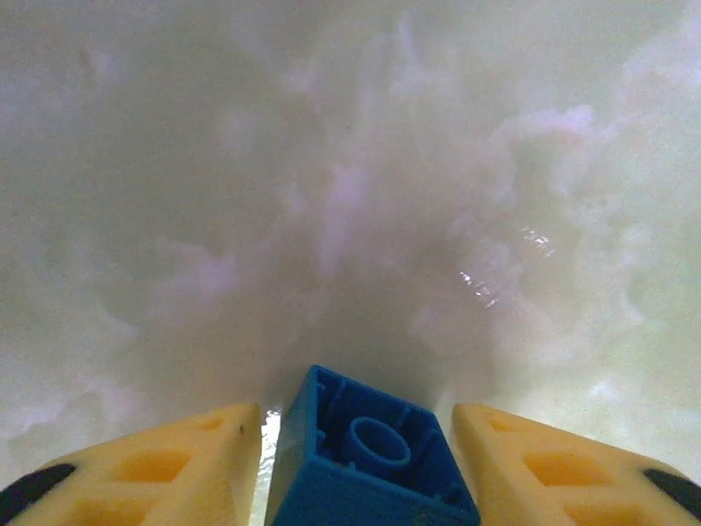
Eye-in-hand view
> Give me the depth of the point at (190, 297). Tell me briefly.
Roughly 9.0cm from the viewpoint.
> How far off is the point at (571, 392) from whoever took this picture? Tell me briefly.
Somewhere near 10.2cm.
> Quick one: the point at (559, 412) or the point at (354, 16), which is farther out from the camera? Tell me briefly.
It would be the point at (559, 412).
> Distance of the point at (245, 315) from the lens? Tell me briefly.
9.2cm.
